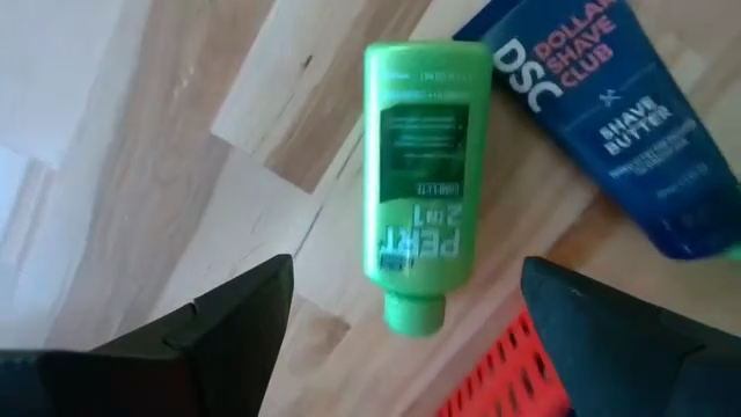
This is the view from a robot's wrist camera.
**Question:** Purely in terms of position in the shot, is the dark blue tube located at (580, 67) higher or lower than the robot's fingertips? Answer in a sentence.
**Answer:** In the shot, the dark blue tube located at (580, 67) appears higher than the robot's fingertips.

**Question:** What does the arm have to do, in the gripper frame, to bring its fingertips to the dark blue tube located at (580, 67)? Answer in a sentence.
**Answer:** The hand-frame displacement from the fingertips to the dark blue tube located at (580, 67) is 5.1 centimeters right, 5.8 centimeters up and 2.2 centimeters forward.

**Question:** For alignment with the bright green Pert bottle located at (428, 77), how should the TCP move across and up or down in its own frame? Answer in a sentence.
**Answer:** To center the bright green Pert bottle located at (428, 77) on the tool axis, the gripper moves 0.5 centimeters right and 5.5 centimeters up.

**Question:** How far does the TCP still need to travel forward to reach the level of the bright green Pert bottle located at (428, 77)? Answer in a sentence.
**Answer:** Counting only the direction the gripper points, the bright green Pert bottle located at (428, 77) is ahead of the jaw tips by 1.3 centimeters.

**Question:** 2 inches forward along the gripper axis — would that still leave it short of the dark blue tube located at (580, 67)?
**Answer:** No

